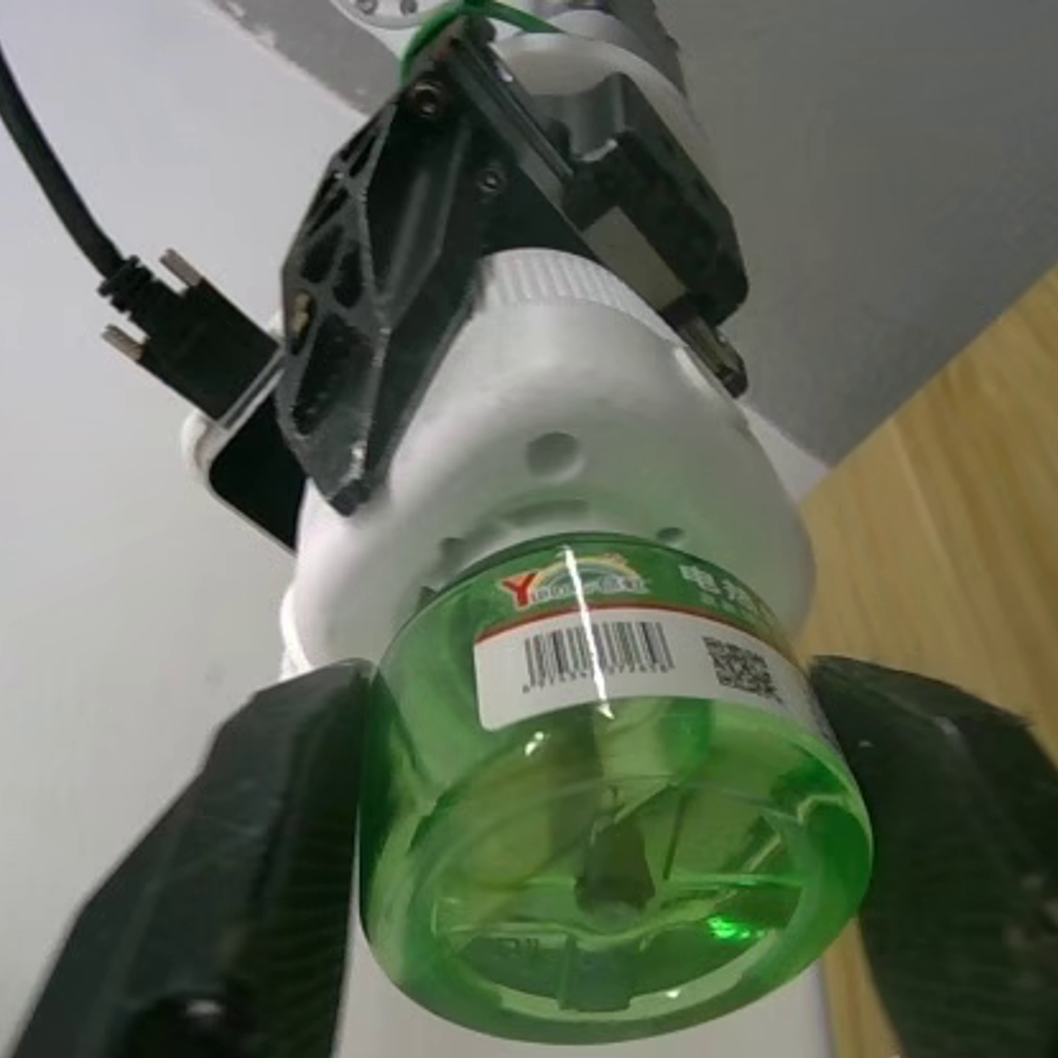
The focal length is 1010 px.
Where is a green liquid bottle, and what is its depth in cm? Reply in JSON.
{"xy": [618, 822], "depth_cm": 7.8}
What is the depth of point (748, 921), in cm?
9.5
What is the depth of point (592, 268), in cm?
12.5
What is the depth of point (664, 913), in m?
0.093
